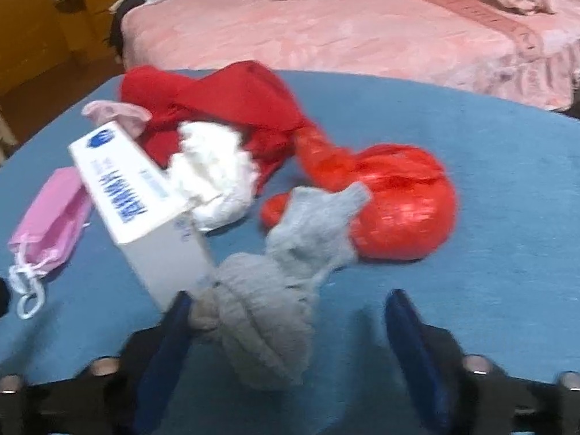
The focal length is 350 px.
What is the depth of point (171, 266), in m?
0.131
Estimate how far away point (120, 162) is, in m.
0.148
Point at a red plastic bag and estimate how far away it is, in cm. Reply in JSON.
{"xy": [409, 215], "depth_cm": 13.8}
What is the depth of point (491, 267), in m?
0.148
